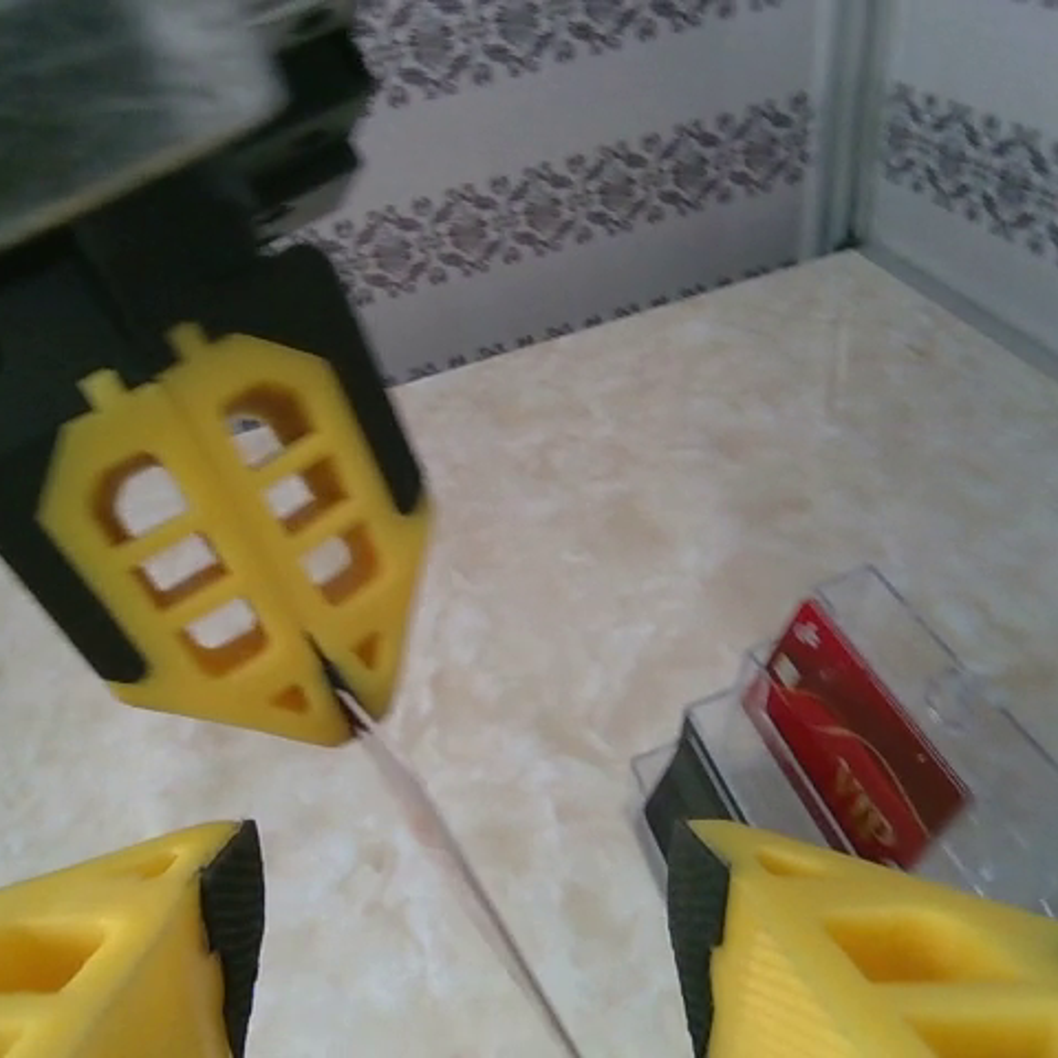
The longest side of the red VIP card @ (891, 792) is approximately 8.1 cm.
